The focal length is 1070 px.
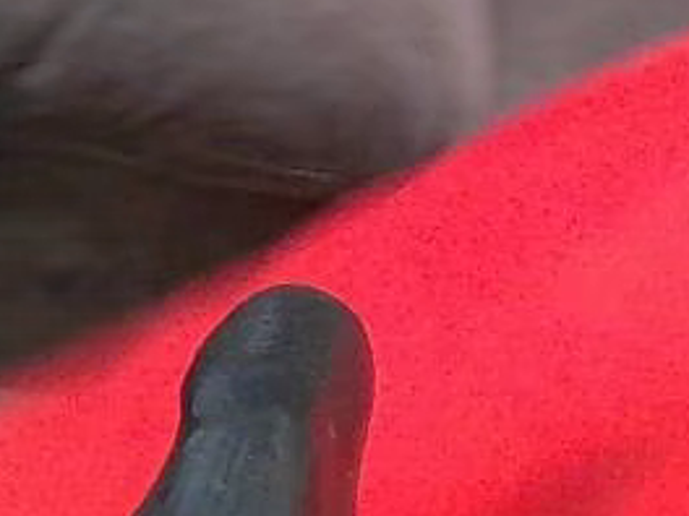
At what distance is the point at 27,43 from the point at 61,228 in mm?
114

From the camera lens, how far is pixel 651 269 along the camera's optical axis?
0.141m

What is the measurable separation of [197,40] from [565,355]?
0.263 meters

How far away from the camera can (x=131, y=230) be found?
1.489ft

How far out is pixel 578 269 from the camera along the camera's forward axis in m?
0.141

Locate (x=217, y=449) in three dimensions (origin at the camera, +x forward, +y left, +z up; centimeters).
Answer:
(7.1, 0.8, -1.3)

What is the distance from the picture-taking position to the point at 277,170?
16.41 inches

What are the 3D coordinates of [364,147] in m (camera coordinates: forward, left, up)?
(0.423, -0.008, 0.043)

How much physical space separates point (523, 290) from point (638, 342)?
17 mm

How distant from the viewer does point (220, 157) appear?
0.403m

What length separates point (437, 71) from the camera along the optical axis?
450 millimetres

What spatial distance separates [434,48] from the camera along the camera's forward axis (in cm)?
44.9

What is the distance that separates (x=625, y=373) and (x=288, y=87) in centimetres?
27.2

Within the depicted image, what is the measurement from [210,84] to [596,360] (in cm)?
26.4

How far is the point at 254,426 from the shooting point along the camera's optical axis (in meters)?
0.074

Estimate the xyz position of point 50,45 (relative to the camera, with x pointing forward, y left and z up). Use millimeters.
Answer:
(357, 94, 68)

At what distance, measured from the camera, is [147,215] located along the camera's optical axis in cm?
44.2
